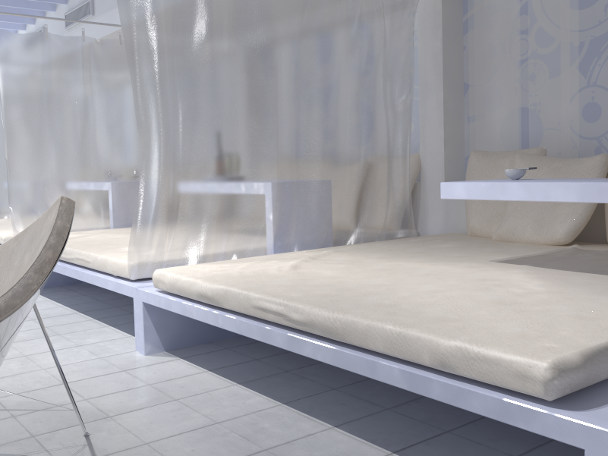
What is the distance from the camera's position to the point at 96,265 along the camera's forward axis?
352cm

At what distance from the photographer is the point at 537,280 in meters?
2.33

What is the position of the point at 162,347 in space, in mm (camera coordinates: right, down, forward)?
(-649, 544, 3085)

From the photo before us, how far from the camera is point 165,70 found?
3042mm

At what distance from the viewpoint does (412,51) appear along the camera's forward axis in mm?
4039

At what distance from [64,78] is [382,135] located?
2561 mm

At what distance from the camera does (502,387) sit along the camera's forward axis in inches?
60.4

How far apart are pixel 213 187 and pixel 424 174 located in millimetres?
1619

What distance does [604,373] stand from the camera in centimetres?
155

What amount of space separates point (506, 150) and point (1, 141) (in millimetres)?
5101

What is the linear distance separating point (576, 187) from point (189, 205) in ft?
5.77

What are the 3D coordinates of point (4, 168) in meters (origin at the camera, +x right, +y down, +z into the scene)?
(-3.05, -0.61, 6.83)

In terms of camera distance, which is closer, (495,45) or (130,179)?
(495,45)

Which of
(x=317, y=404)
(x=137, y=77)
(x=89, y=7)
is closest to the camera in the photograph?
(x=317, y=404)

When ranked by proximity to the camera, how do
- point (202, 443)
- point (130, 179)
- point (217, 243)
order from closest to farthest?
point (202, 443) < point (217, 243) < point (130, 179)

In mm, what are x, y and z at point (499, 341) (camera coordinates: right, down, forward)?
(463, 268, 1611)

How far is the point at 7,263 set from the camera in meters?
2.11

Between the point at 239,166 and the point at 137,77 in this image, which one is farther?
the point at 239,166

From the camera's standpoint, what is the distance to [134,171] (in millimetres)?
5348

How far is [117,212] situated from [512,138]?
9.87 feet

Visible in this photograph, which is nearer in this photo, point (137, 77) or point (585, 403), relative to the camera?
point (585, 403)

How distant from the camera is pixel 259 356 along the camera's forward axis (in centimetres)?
298

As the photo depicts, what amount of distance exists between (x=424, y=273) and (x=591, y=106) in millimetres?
1707
